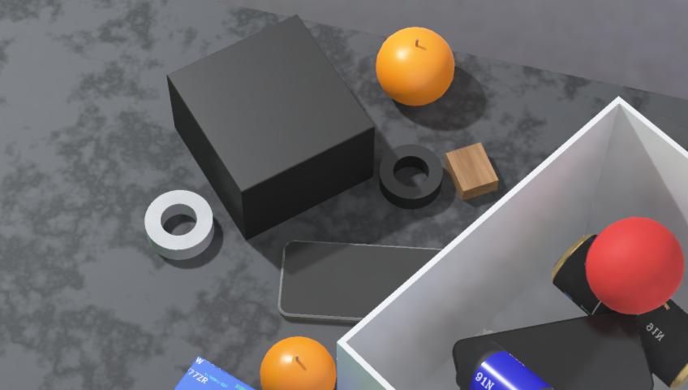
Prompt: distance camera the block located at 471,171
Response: It's about 1.50 m away.

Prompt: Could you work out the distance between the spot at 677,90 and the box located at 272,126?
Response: That's roughly 0.81 m.

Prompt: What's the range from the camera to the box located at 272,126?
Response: Roughly 1.44 m.

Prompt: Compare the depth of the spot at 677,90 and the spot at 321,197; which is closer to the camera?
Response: The spot at 321,197 is the nearer one.

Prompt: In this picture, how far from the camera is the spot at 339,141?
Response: That's 1.43 m.

